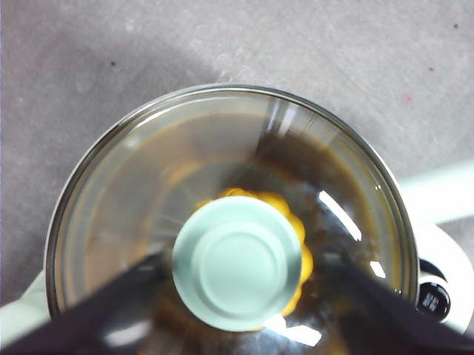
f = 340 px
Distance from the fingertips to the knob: 0.021 m.
